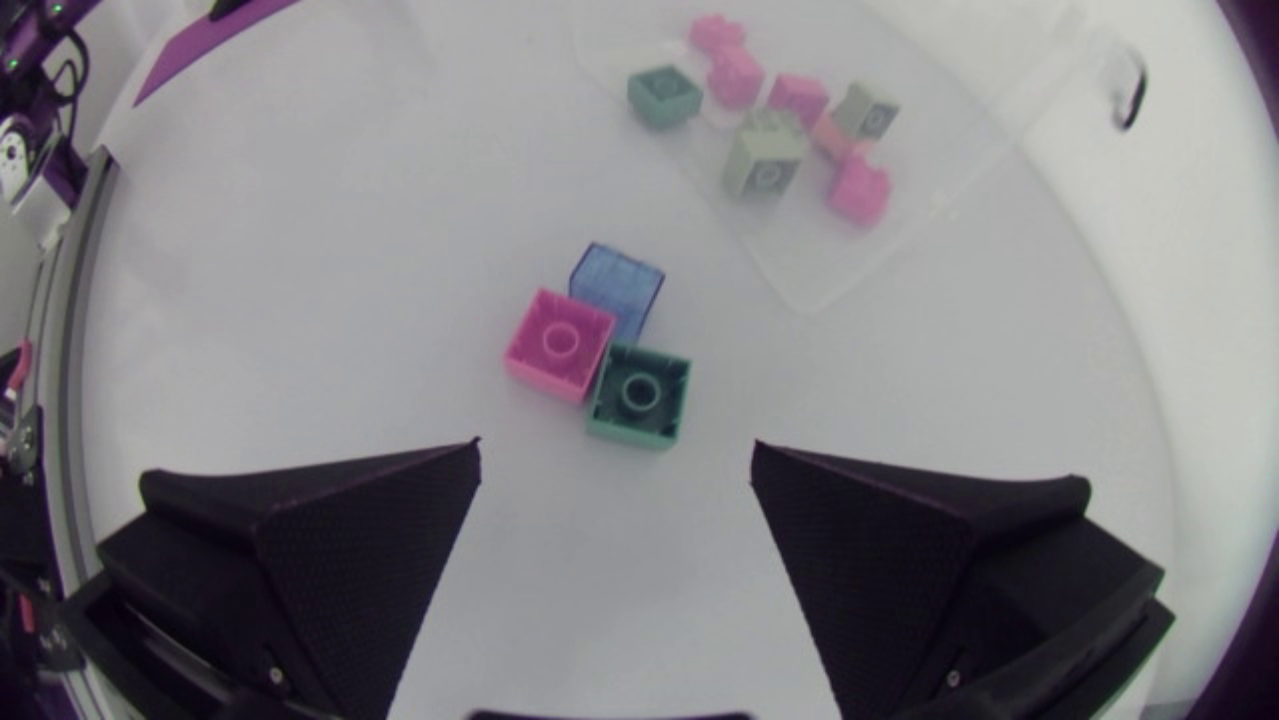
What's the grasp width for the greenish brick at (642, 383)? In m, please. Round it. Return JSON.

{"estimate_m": 0.03}

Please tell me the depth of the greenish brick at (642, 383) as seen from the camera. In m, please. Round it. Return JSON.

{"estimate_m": 0.16}

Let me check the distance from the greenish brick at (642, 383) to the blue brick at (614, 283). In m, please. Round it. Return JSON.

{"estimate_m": 0.04}

